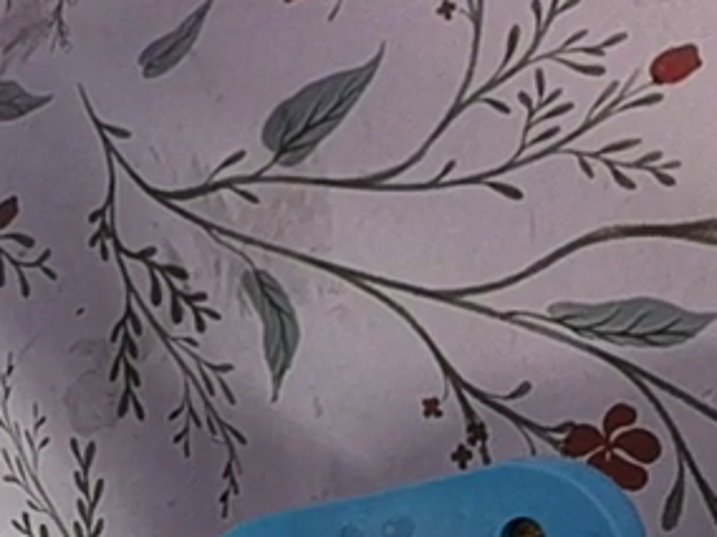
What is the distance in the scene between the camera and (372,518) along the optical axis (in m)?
0.111

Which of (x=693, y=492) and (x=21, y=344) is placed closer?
(x=693, y=492)

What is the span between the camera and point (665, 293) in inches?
5.44

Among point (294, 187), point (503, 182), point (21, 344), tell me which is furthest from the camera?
point (21, 344)

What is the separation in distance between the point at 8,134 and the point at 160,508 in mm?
111

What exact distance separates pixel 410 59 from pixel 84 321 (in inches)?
3.85

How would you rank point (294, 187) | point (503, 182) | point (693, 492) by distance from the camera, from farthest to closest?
1. point (294, 187)
2. point (503, 182)
3. point (693, 492)

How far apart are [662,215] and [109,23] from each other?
0.470ft

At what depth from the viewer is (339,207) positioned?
0.555 feet

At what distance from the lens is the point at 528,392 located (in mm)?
147

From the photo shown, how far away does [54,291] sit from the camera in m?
0.204

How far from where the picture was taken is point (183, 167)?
0.189 m

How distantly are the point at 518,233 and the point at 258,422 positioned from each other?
0.211 feet

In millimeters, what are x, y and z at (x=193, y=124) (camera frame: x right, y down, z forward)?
(-37, -32, 189)

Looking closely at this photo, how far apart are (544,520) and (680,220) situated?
0.062 m

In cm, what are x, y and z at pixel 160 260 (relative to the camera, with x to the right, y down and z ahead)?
(-4.4, -0.2, 18.9)

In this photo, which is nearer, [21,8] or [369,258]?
[369,258]

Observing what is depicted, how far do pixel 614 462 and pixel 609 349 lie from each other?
1.9 cm

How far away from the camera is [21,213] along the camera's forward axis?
0.214 metres

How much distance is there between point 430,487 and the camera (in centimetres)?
10.8

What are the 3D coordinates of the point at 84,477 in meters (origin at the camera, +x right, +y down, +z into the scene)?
(-0.064, 0.050, 0.192)

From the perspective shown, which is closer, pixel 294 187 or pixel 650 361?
pixel 650 361

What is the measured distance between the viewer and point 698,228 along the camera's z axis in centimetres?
13.7
